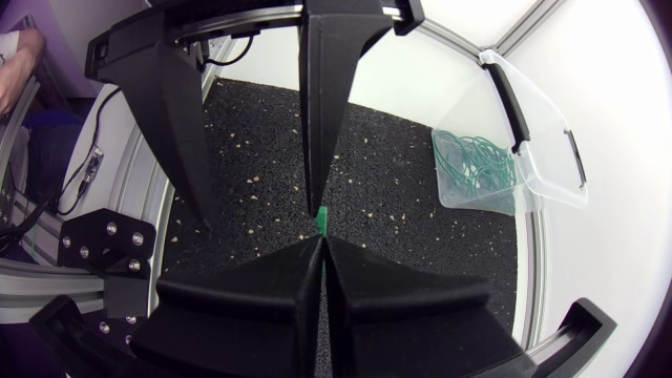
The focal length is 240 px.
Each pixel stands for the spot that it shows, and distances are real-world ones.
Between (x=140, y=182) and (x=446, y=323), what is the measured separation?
0.957ft

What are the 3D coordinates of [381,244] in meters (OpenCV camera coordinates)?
(0.070, 0.084, 0.286)

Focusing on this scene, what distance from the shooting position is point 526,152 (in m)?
0.166

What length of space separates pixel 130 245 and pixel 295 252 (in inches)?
8.81

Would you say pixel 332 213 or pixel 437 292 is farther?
pixel 332 213

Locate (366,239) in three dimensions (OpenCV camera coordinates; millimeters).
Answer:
(50, 77, 283)

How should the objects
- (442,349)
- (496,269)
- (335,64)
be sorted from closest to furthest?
(442,349) → (335,64) → (496,269)

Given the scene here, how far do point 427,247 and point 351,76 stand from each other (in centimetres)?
29.4

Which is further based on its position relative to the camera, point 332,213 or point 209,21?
point 332,213

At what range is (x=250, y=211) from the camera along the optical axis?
0.258 metres

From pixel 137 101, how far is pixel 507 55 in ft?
2.807

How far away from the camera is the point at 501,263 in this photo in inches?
13.00

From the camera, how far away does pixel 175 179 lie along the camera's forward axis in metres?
0.075

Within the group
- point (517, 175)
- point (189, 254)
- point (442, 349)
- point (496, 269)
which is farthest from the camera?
point (496, 269)

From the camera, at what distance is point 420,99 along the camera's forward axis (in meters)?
0.417

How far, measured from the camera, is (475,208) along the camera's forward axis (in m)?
0.337

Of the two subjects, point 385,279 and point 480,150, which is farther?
point 480,150

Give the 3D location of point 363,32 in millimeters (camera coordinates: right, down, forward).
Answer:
(12, -48, 68)

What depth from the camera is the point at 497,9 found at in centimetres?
41.3

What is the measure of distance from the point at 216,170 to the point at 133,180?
10.6cm

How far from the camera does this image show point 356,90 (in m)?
0.375

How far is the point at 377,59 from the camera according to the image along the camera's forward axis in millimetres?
426

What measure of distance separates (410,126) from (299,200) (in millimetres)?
218
